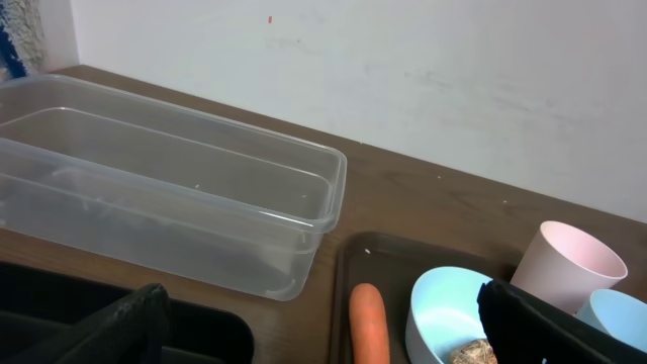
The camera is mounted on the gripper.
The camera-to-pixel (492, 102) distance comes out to 21.7 in.
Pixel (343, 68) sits 22.1 in from the camera.
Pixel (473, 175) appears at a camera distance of 24.3 in.
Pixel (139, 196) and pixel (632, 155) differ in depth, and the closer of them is pixel (139, 196).
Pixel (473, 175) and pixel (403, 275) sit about 14.0 in from each other.
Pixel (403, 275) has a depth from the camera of 13.5 in.
